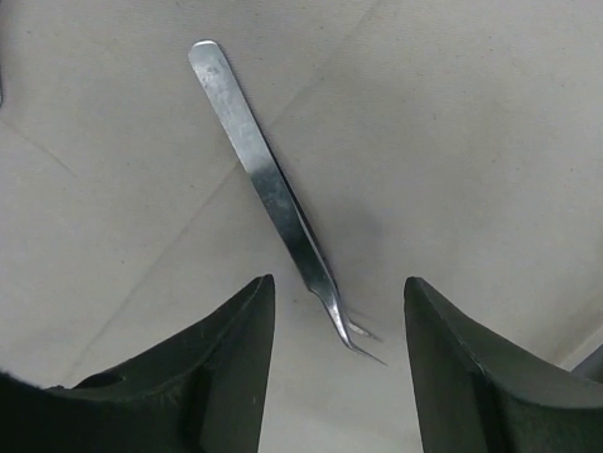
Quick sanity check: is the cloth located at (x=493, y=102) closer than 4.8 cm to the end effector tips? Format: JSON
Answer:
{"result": false}
